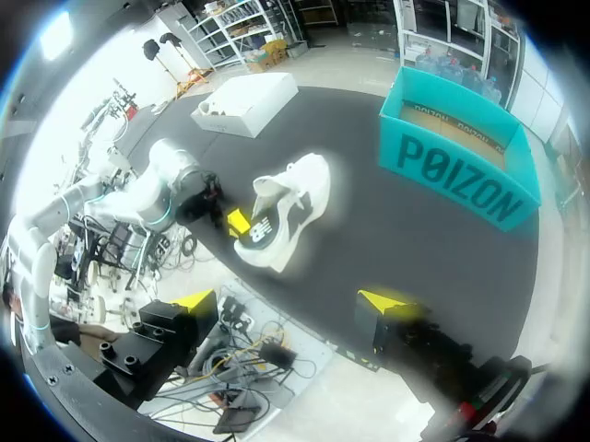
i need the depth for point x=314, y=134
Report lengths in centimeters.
Roughly 52.6 centimeters.

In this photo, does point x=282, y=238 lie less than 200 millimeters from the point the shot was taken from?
nope

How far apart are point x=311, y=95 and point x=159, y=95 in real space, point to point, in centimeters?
The distance is about 456.5 centimeters.

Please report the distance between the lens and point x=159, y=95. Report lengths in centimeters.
Close to 297.8 centimeters.

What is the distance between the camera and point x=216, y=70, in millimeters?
3566 millimeters, roughly.

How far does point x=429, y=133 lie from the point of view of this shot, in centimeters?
That's 24.9 centimeters.

